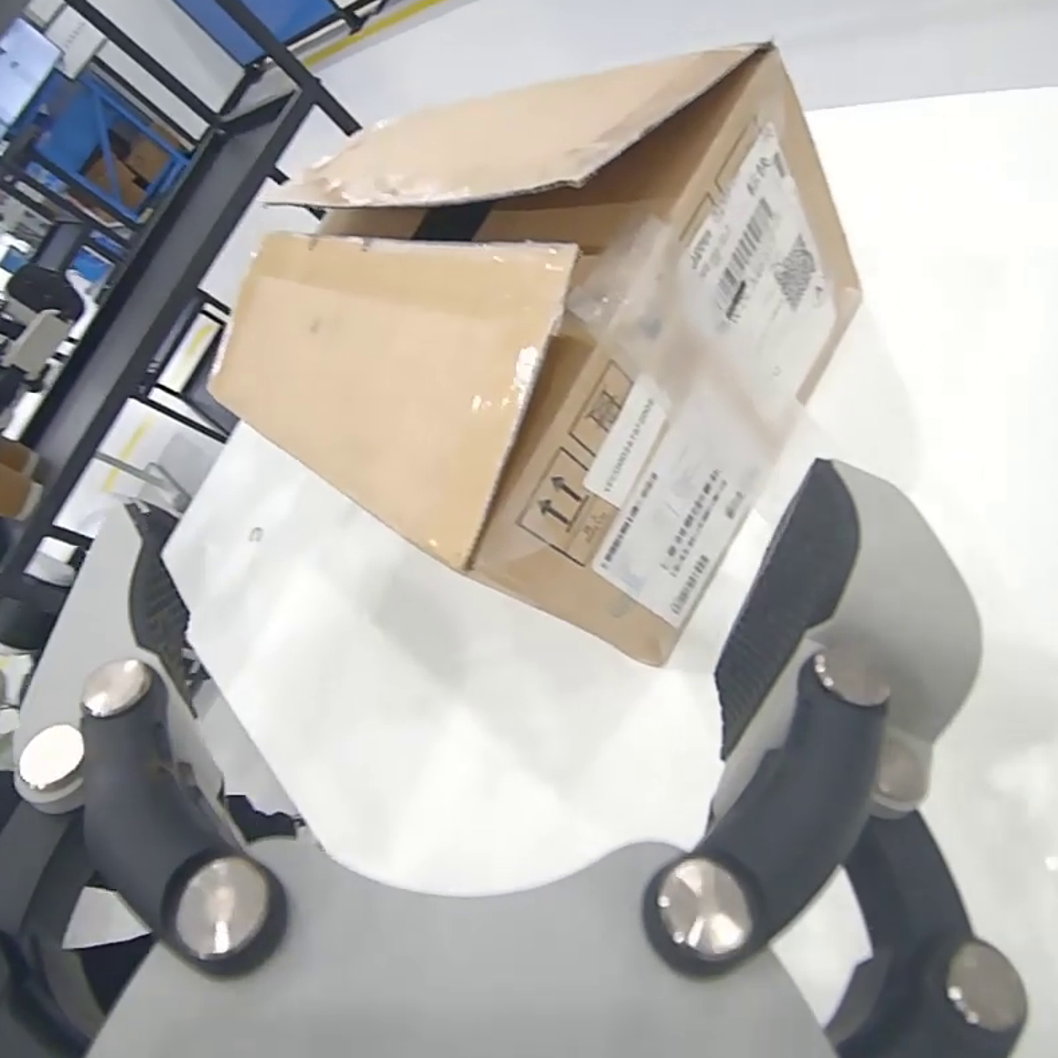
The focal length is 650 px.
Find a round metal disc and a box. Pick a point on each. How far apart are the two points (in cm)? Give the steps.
Round metal disc: at (701, 903), depth ≈ 5.6 cm
Box: at (665, 288), depth ≈ 24.2 cm
Offset across the image ≈ 10.7 cm
Depth offset = 24.2 - 5.6 = 18.6 cm
Total distance = sqrt(offset across the image^2 + depth offset^2) = sqrt(10.7^2 + 18.6^2) = 21.5 cm
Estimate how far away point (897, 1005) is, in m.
0.06
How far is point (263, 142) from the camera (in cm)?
88.4
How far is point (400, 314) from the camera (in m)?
0.29
